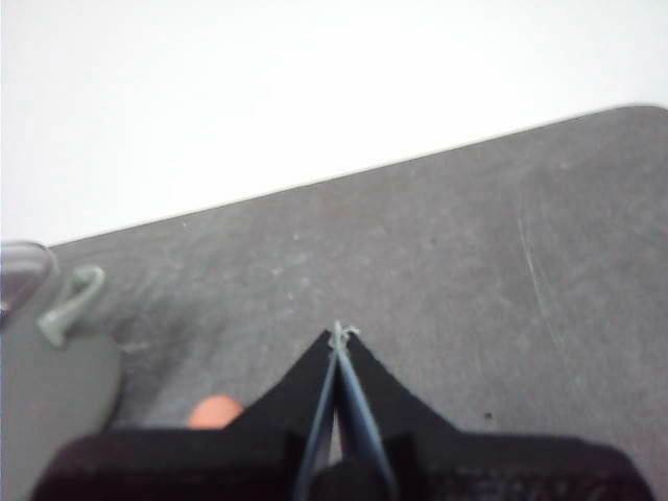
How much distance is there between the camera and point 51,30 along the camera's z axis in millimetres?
662

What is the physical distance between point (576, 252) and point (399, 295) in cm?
16.9

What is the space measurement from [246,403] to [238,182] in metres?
0.471

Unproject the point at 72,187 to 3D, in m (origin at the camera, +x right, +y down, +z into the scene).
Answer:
(-0.444, -0.102, 0.779)

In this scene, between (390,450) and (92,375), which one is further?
(92,375)

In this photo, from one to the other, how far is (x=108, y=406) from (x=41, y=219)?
0.569 meters

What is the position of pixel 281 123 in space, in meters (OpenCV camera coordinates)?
(-0.095, -0.195, 0.730)

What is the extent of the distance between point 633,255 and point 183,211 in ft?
2.158

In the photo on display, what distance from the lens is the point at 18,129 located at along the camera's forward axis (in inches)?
28.78

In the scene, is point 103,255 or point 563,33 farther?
point 103,255

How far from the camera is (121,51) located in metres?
0.677

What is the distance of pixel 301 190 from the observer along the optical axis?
0.771m

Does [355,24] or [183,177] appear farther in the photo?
[183,177]

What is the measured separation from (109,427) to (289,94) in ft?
1.667

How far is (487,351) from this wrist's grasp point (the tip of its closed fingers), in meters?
0.259

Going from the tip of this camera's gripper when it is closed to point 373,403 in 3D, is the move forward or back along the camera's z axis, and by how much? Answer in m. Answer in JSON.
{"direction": "back", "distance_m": 0.045}

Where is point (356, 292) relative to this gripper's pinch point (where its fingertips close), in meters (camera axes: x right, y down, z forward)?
(0.014, 0.018, 0.340)

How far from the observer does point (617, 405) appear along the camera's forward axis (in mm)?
295

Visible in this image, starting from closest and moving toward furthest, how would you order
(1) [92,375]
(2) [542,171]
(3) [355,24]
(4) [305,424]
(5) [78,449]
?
(5) [78,449]
(4) [305,424]
(1) [92,375]
(2) [542,171]
(3) [355,24]

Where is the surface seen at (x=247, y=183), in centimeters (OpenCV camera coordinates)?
(-15.6, -10.9, 77.8)

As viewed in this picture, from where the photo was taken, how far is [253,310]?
495 mm

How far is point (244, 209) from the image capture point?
758 mm

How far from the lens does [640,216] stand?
46.3 cm

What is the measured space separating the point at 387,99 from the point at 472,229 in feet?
0.947

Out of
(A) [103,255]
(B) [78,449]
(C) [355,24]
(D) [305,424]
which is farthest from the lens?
(A) [103,255]

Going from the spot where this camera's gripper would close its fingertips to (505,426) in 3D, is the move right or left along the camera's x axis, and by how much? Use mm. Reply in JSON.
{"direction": "right", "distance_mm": 104}

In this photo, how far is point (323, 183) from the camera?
775 millimetres
